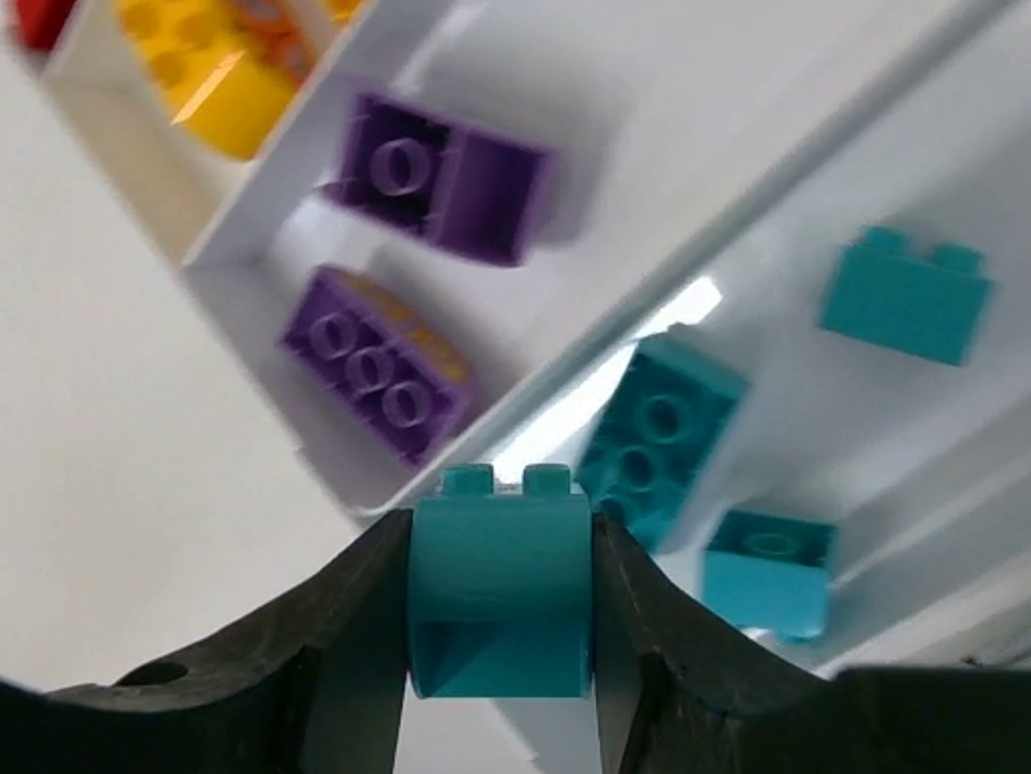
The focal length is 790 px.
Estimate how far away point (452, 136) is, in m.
0.20
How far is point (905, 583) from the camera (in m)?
0.20
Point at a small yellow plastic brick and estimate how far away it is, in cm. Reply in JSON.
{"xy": [218, 43], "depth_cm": 21.5}
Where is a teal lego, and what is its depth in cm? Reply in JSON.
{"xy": [500, 557], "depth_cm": 13.1}
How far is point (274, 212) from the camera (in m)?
0.26
